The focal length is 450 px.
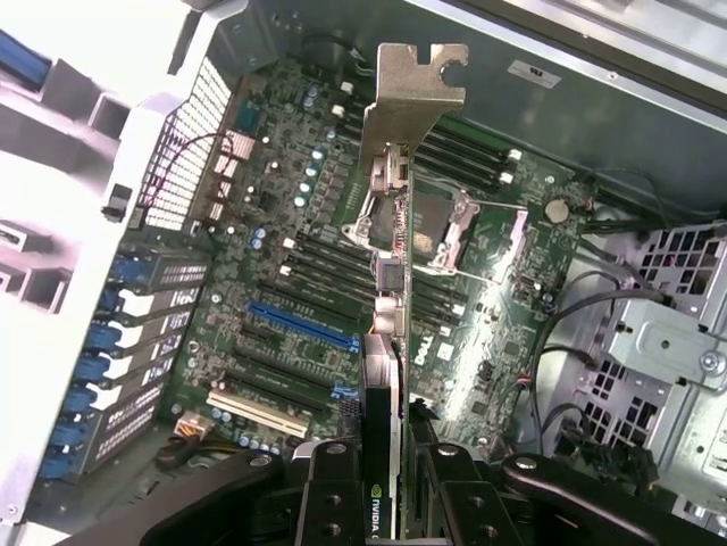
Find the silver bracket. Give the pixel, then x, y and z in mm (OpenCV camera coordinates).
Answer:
(416, 104), at (14, -47, 119)

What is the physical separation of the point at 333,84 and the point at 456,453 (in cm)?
33.7

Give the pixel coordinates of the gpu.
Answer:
(392, 286)

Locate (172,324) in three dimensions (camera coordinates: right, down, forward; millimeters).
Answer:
(-145, 35, 339)

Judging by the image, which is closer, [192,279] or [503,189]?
[192,279]

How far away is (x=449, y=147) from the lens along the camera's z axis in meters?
0.38

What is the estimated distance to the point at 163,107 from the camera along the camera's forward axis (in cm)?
22.8

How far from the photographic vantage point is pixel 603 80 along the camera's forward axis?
232 millimetres

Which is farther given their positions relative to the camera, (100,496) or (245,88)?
(245,88)

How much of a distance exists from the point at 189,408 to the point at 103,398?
0.11m

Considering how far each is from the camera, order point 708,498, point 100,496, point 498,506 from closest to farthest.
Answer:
point 498,506, point 100,496, point 708,498

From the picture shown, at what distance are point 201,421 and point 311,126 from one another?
0.26 meters

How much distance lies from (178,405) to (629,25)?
20.76 inches

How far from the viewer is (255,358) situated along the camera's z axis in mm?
379

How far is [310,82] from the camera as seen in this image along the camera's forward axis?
0.37 metres

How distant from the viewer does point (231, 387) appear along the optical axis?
0.38m

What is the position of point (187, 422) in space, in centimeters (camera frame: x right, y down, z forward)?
(-14.0, 11.6, 35.8)

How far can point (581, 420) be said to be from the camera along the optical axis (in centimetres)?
39.6

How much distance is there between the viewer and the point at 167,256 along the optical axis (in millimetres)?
286
